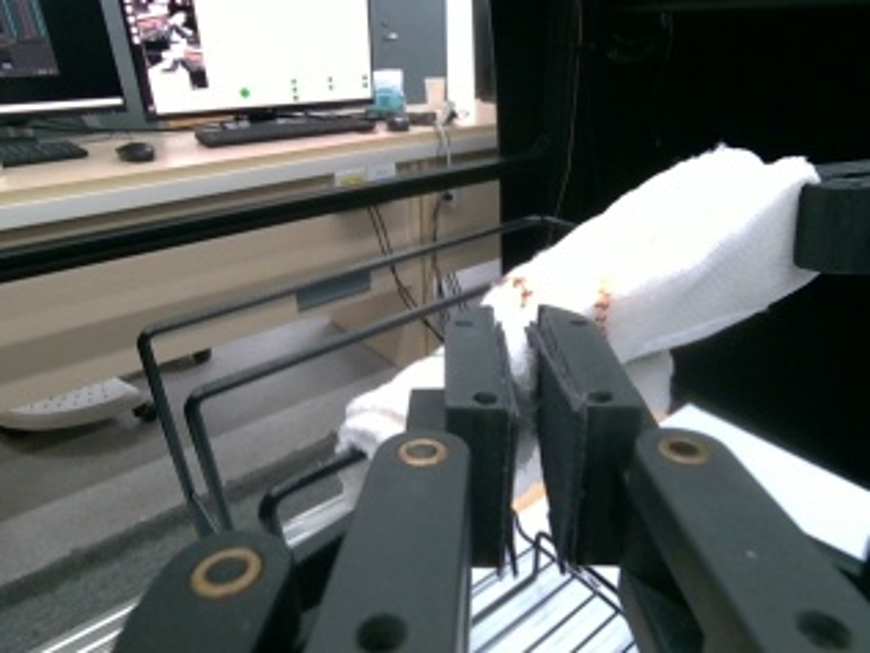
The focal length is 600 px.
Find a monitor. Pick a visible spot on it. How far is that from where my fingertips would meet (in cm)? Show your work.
Where the fingertips would meet: pixel (504, 363), depth ≈ 11.4 cm
Monitor: pixel (245, 56), depth ≈ 149.3 cm
Ahead = object depth - fingertip depth = 149.3 - 11.4 = 137.9 cm
Right of the fingertips ≈ -53.4 cm
Down from the fingertips ≈ -68.3 cm
Distance = sqrt(ahead^2 + right^2 + down^2) = sqrt(137.9^2 + (-53.4)^2 + (-68.3)^2) = 162.9 cm
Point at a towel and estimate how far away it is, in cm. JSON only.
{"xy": [673, 264], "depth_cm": 14.5}
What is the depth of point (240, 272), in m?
1.360
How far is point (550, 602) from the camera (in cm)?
40.7
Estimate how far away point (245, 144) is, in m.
1.408
